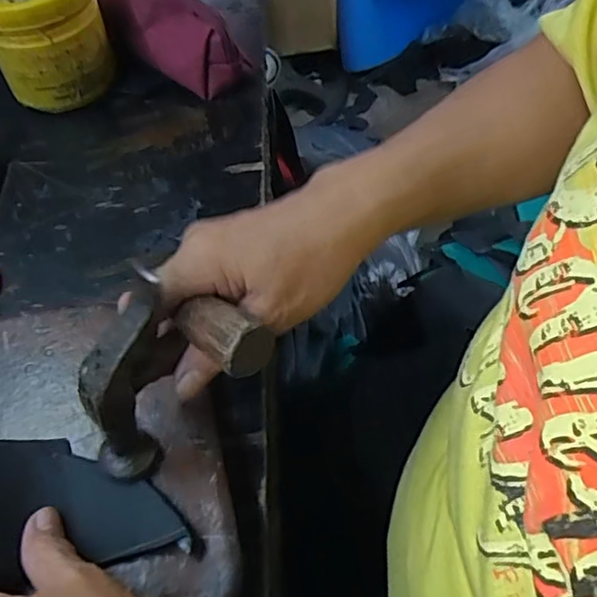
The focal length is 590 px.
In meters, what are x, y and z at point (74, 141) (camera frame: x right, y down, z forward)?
(-0.189, -0.133, 0.488)

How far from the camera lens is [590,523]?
18.8 centimetres

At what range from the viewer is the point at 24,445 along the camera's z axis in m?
0.306

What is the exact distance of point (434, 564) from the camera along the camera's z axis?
12.41 inches

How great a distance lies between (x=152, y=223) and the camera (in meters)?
0.431

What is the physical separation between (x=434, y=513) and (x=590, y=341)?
0.163 m

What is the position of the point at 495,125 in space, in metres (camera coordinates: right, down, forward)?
(0.103, -0.092, 0.317)

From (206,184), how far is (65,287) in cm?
13.1

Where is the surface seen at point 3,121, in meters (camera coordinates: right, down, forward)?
(-0.261, -0.157, 0.507)

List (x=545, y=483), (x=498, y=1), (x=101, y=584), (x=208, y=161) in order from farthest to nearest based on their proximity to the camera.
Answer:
(x=498, y=1), (x=208, y=161), (x=101, y=584), (x=545, y=483)

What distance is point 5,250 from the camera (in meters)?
0.422

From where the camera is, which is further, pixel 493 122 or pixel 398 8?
pixel 398 8

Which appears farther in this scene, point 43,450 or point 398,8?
point 398,8

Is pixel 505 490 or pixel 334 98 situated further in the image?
pixel 334 98

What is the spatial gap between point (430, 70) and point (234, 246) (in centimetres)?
156.4

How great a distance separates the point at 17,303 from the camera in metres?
0.393

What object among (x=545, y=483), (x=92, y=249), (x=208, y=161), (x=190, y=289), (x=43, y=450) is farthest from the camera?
(x=208, y=161)

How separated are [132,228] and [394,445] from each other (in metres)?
0.259

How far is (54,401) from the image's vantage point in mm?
331

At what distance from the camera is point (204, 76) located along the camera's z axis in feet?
1.618

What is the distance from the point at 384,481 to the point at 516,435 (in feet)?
0.792

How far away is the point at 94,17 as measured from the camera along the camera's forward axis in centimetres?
46.6

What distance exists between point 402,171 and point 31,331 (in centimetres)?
23.9
